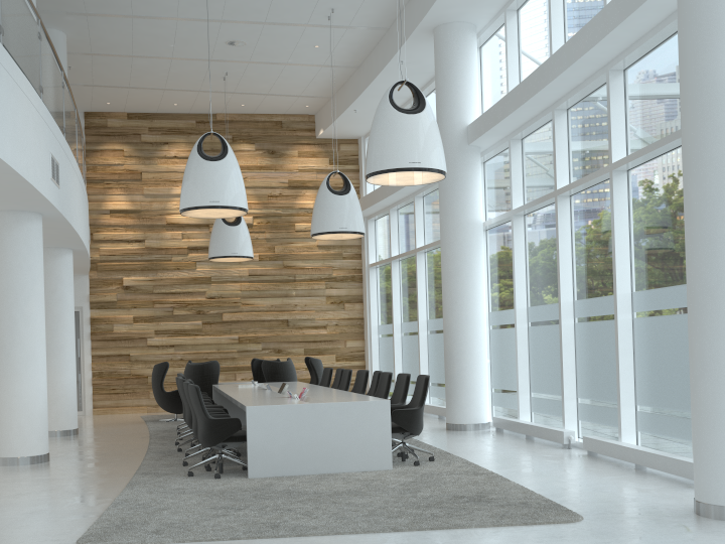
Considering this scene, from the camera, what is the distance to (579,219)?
11104mm

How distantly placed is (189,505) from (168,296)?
12984 millimetres

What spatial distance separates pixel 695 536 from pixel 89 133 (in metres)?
17.1

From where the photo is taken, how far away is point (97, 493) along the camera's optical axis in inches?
326

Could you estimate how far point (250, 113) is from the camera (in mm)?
20596

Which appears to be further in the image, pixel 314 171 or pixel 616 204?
pixel 314 171

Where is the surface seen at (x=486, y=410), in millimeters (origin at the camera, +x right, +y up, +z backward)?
(1883, -2097, -13434)

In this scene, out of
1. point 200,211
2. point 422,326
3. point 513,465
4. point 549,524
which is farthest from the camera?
point 422,326

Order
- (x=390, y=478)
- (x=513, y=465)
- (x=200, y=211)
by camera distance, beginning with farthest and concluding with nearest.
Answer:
(x=200, y=211), (x=513, y=465), (x=390, y=478)

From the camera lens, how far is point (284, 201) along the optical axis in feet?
67.5

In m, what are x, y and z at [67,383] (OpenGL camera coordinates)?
(-4.84, -1.83, -14.52)

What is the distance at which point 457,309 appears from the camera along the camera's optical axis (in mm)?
13443

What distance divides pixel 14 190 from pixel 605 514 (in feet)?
22.6

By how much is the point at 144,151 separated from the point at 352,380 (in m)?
6.96

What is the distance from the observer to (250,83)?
18.3 metres

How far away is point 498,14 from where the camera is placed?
13446 mm

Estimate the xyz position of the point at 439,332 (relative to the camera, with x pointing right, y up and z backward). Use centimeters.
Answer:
(145, -115, -1676)

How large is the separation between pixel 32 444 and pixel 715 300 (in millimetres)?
8080

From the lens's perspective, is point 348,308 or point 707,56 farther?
point 348,308

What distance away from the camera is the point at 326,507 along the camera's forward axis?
709 cm

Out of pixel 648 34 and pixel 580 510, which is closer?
pixel 580 510

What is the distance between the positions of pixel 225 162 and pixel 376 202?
7669 millimetres

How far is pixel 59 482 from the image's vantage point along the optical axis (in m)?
9.10
